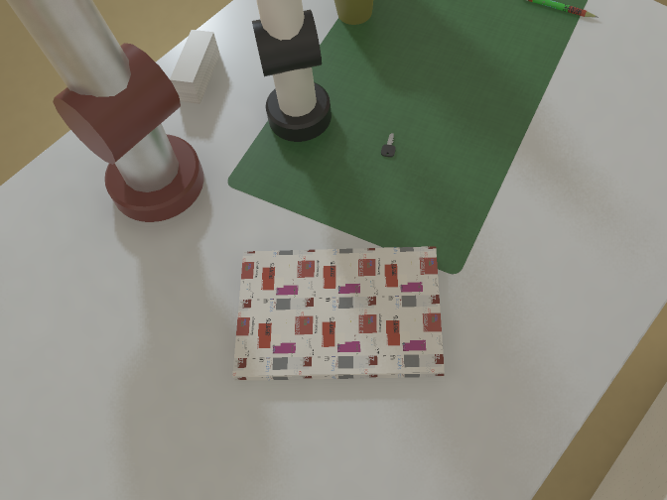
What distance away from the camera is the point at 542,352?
81.4 centimetres

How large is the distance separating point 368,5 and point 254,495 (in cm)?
71.6

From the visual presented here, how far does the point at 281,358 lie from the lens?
821 mm

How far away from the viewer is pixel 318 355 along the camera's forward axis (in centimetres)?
81.9

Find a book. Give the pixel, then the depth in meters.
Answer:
(338, 314), 0.842 meters

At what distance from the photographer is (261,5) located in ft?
2.720

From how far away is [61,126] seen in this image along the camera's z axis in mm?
2065

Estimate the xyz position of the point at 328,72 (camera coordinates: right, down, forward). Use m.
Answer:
(-0.008, -0.261, 1.052)

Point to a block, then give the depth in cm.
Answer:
(196, 65), 101.7 cm

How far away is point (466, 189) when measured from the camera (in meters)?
0.932

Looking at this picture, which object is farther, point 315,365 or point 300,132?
point 300,132

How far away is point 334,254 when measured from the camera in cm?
88.4

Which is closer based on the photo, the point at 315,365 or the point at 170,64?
the point at 315,365

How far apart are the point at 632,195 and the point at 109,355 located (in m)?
0.682

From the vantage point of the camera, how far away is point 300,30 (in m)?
0.856

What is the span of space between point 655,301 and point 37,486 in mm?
732

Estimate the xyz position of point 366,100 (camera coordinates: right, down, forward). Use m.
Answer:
(0.048, -0.214, 1.020)

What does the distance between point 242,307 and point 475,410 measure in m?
0.297

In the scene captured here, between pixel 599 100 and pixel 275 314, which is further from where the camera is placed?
pixel 599 100
